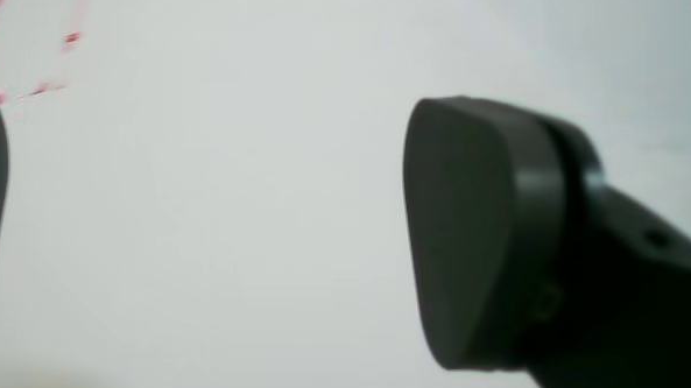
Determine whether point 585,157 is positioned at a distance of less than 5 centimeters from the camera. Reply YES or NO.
NO

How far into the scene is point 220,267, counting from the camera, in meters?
Estimated at 0.27 meters.

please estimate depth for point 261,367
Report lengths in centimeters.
It's roughly 24 centimeters from the lens.

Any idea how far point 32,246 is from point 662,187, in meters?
It's about 0.27 meters.

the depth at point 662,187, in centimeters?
Roughly 24 centimeters from the viewpoint.

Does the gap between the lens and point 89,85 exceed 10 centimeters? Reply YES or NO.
YES

